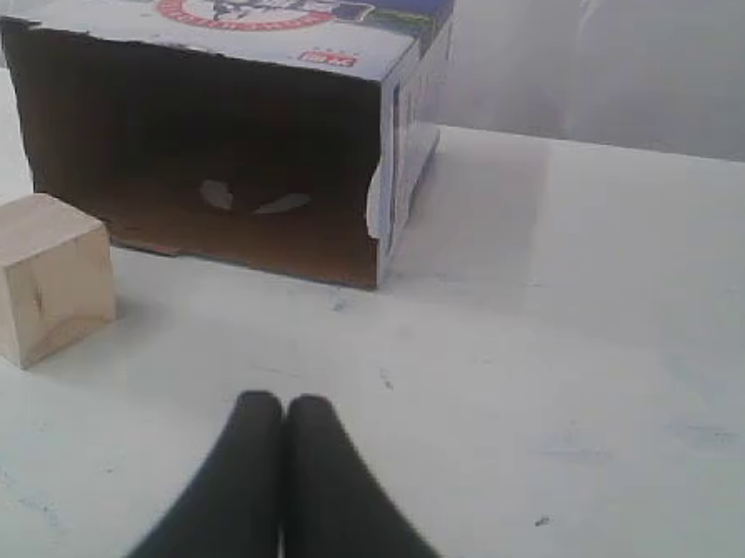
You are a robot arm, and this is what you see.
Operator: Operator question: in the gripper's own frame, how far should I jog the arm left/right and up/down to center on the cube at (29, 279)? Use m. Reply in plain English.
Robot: The alignment correction needed for the cube at (29, 279) in the tool frame is 0.123 meters to the left and 0.089 meters down.
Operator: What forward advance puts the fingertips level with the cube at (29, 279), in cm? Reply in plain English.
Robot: The remaining forward travel before the fingers are even with the cube at (29, 279) is 27.5 centimeters.
